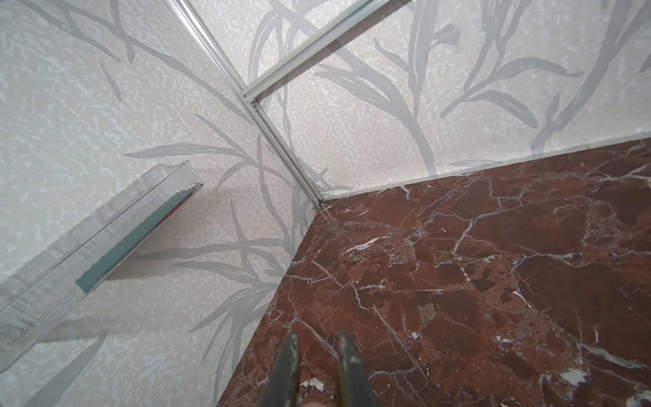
Please compare pixel (265, 37) and pixel (265, 148) and say which is nearer to the camera.
a: pixel (265, 37)
b: pixel (265, 148)
=> a
which one closer to camera, pixel (439, 390) or pixel (148, 82)?
a: pixel (439, 390)
b: pixel (148, 82)
=> a
distance from camera to pixel (80, 291)?
a: 0.23 meters
b: 0.34 meters
c: 0.51 meters
=> b
Check if pixel (562, 101) is closer to camera than pixel (229, 88).
a: Yes
b: No
=> a
